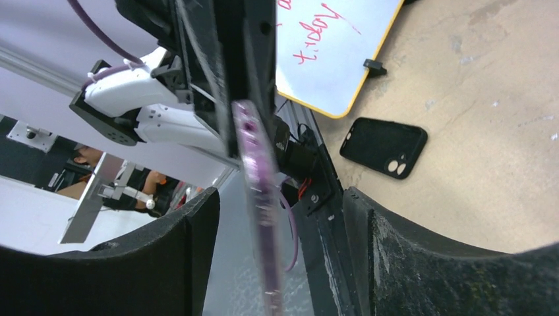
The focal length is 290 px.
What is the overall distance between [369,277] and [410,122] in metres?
0.349

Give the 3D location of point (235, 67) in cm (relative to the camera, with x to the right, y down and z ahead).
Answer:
(-3.5, -6.6, 19.9)

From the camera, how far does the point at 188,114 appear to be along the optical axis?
0.482 meters

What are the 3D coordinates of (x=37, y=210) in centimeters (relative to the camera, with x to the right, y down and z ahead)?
(-208.9, 40.8, 239.1)

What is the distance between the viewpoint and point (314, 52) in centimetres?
51.7

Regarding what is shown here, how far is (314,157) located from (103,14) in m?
0.542

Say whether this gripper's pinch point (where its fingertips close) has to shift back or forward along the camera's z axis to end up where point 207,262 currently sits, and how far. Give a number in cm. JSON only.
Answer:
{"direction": "back", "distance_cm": 2.6}

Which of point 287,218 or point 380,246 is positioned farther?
point 287,218

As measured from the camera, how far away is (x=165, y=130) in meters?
0.477

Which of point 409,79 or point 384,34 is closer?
point 409,79

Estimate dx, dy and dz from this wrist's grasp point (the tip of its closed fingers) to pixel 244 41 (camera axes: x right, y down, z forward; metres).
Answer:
(-0.026, -0.098, 0.043)

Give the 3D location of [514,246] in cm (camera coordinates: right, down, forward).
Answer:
(20.3, 7.4, 25.0)

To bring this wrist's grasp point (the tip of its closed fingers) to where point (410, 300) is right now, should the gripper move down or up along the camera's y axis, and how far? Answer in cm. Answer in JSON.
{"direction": "down", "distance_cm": 1.9}

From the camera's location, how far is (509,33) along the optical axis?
1.090 ft

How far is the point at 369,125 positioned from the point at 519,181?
0.232 meters

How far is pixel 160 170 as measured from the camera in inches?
40.12

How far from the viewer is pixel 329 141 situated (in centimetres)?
55.8

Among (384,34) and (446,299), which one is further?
(384,34)

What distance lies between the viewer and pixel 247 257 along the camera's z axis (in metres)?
0.651

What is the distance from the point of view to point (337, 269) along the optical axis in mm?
401

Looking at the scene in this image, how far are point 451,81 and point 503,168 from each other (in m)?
0.145

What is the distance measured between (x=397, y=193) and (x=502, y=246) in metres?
0.133

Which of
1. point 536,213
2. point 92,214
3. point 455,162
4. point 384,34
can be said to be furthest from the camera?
point 92,214

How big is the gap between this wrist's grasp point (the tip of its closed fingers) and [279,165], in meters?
0.353

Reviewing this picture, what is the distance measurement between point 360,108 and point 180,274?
1.555 ft

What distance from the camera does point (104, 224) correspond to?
8.510 ft

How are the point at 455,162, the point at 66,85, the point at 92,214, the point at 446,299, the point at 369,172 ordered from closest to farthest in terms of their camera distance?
the point at 446,299, the point at 455,162, the point at 369,172, the point at 66,85, the point at 92,214
